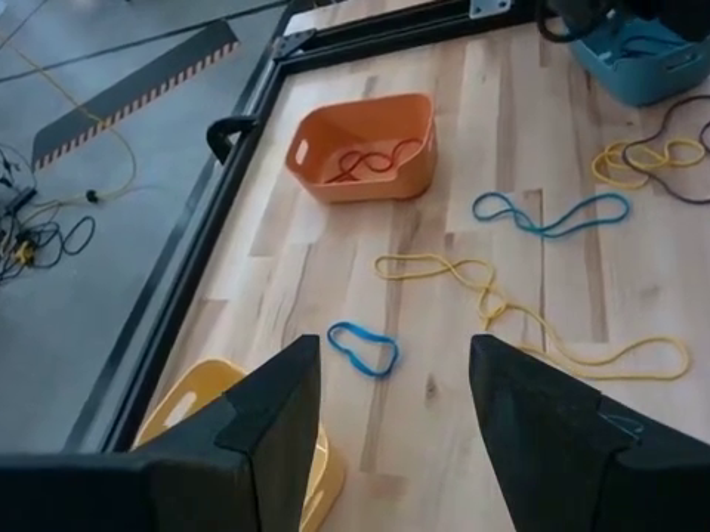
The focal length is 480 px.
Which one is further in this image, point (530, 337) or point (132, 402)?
point (132, 402)

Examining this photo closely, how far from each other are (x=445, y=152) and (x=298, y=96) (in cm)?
27.2

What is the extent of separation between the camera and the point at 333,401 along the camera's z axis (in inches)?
15.64

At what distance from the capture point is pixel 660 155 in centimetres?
42.1

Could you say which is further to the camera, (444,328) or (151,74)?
(151,74)

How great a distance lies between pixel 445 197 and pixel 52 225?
2597mm

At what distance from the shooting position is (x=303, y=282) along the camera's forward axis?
18.98 inches

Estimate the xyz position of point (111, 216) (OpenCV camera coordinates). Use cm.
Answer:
(-118.3, -24.0, 231.6)

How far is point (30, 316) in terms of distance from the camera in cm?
208.6

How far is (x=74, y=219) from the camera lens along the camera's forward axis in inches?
95.31

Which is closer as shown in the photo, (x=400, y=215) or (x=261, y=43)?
(x=400, y=215)

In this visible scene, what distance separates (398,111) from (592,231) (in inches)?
9.27

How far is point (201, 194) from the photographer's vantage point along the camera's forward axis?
215.5 centimetres

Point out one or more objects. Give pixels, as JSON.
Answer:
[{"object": "blue band", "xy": [361, 345]}]

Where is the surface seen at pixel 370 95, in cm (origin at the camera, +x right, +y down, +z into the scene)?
(2.0, -22.2, 62.5)

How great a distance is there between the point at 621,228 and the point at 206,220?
43.5 cm

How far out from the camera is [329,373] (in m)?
0.415

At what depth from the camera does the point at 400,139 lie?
543mm
